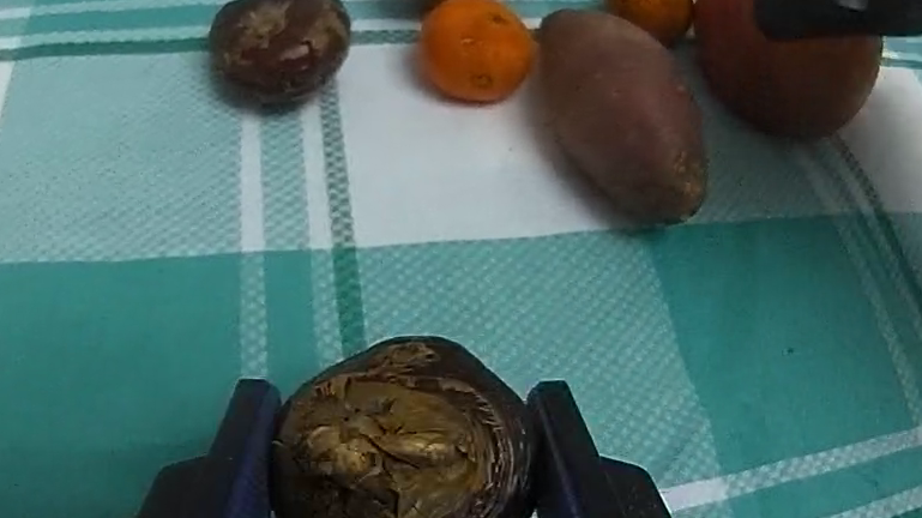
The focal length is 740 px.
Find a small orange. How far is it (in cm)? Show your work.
Location: (477, 53)
Opposite edges: (420, 37), (532, 61)
Size in the image = sqrt((532 - 420)^2 + (61 - 37)^2) = 115 px
Real size: about 3.3 cm
Distance = focal length * real size / size in the image = 740 * 3.3 / 115 = 21.2 cm
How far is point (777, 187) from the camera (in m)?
0.206
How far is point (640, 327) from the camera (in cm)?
17.3
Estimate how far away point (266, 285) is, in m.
0.171
